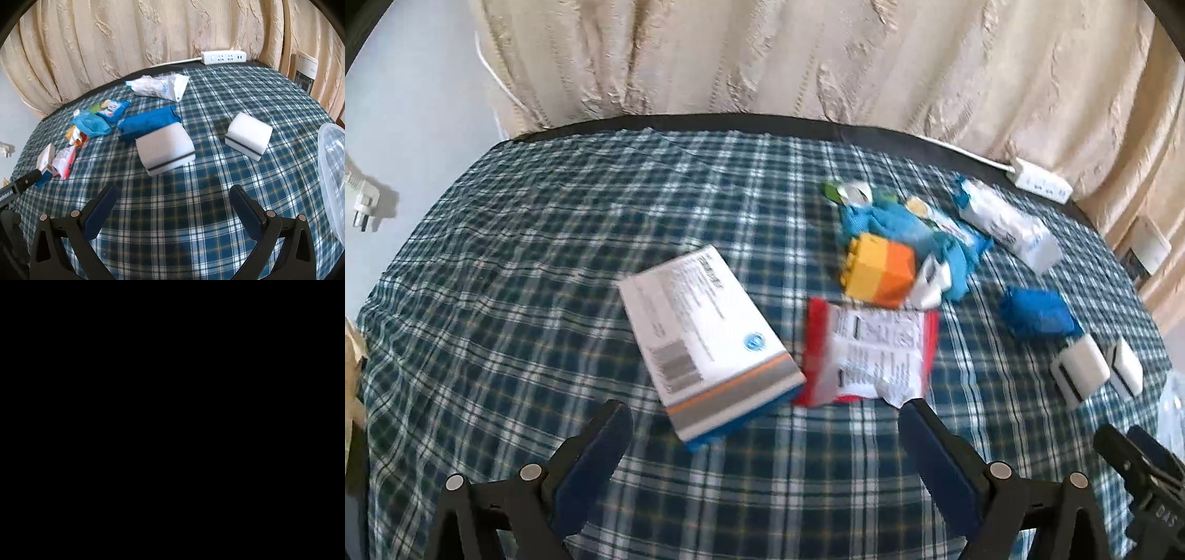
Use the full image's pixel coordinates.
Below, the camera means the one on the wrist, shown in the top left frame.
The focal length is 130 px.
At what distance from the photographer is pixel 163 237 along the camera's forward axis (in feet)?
0.358

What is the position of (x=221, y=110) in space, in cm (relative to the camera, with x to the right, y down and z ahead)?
(8.3, -6.1, 21.2)

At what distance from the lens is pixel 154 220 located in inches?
4.81

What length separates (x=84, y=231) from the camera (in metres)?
0.050

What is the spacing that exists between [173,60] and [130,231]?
0.504 meters

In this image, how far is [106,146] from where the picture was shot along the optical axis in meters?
0.206

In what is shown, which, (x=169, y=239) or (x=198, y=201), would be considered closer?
(x=169, y=239)

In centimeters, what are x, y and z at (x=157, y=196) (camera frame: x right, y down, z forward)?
(-1.6, 5.6, 13.9)

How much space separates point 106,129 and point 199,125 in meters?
0.165

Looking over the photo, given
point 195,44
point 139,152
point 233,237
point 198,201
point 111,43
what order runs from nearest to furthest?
point 233,237
point 198,201
point 139,152
point 111,43
point 195,44

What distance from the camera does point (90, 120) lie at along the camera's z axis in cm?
19.9

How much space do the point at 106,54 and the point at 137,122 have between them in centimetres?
37.6

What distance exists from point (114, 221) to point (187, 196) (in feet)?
0.296

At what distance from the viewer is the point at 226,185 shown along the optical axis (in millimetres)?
132

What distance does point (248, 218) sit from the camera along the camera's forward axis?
0.223ft

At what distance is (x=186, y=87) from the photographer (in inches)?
11.26

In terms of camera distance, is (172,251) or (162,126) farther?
(162,126)
